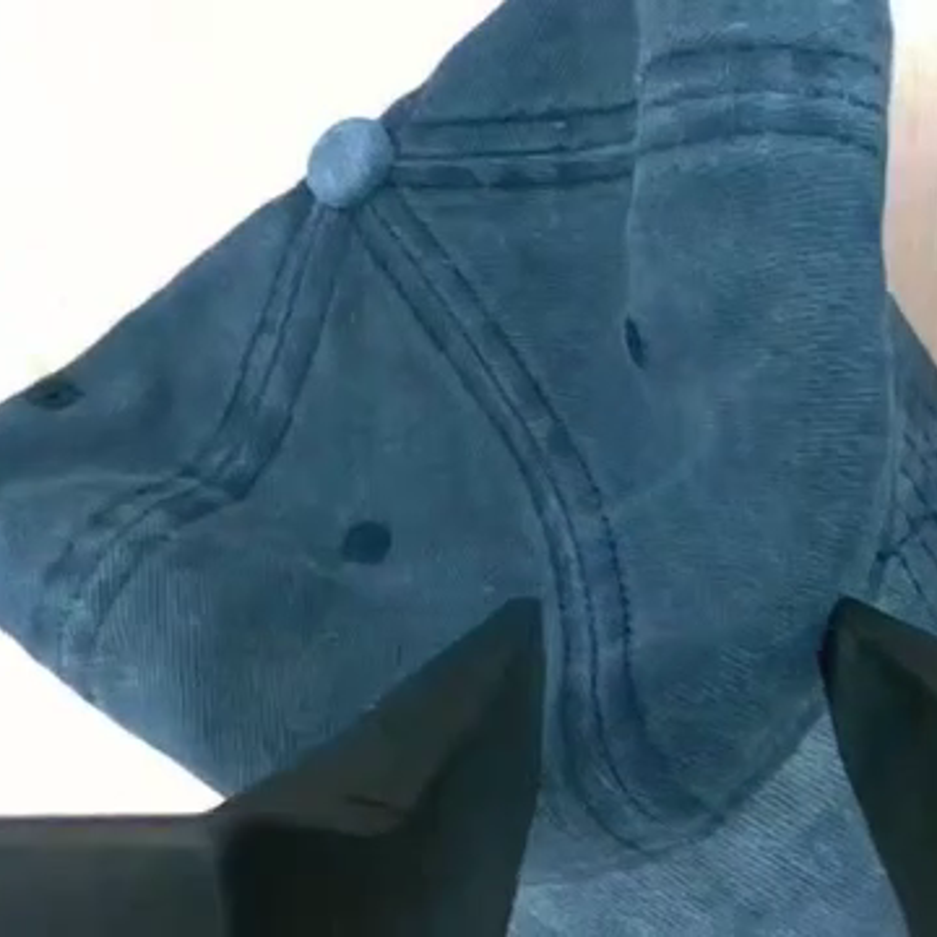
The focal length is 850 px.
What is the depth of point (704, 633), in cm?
10.3
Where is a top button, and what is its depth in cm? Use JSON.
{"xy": [355, 152], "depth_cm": 14.2}
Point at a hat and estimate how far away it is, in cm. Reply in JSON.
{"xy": [532, 368], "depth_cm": 13.2}
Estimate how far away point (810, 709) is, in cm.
10.6
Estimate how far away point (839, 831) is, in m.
0.117
